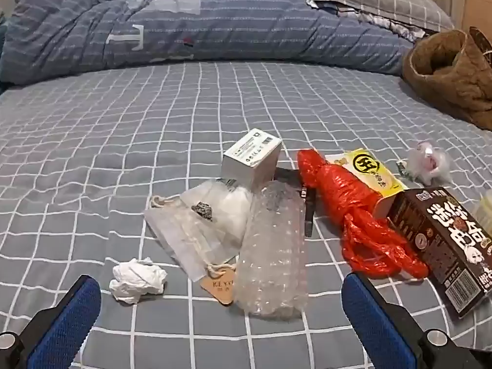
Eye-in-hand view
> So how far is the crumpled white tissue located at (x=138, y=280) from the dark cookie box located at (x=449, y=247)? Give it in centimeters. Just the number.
29.3
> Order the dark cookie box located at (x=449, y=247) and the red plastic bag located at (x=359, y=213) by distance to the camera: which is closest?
dark cookie box
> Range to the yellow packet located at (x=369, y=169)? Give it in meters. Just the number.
0.405
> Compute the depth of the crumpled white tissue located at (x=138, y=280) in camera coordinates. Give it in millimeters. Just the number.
244
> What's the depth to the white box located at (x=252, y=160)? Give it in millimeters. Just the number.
324
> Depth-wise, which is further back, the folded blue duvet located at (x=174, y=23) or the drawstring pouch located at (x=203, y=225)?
folded blue duvet
